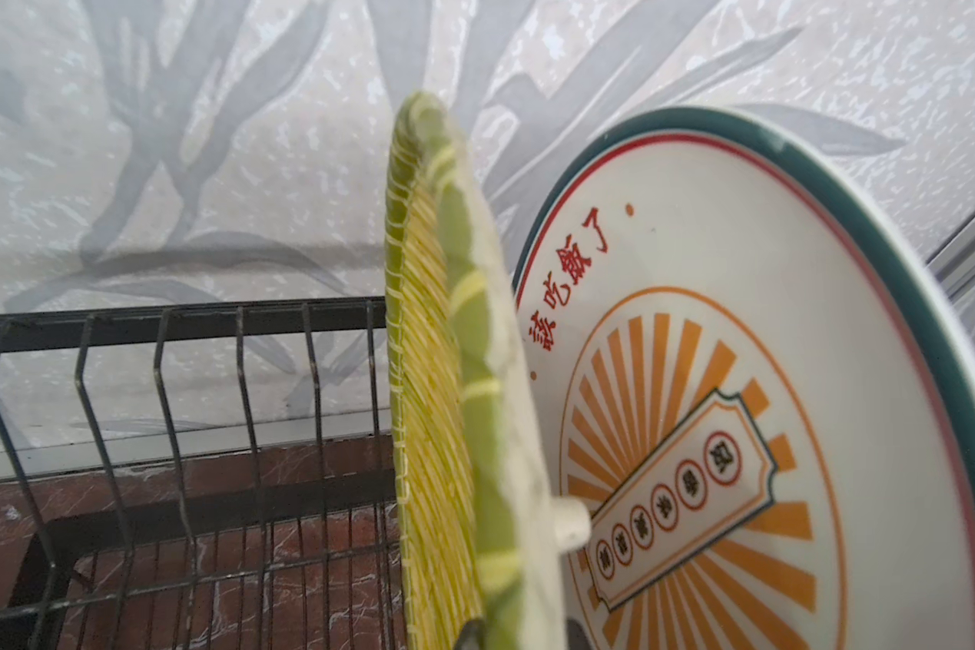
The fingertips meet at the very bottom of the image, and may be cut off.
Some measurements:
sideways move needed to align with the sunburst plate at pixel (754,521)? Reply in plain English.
I need to move sideways to line up with the sunburst plate at pixel (754,521), and the move is 4.9 cm to the right.

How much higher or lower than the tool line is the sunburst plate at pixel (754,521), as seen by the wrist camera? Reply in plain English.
For the arm to point straight at the sunburst plate at pixel (754,521), its up/down shift in the gripper's own frame is 0.9 cm up.

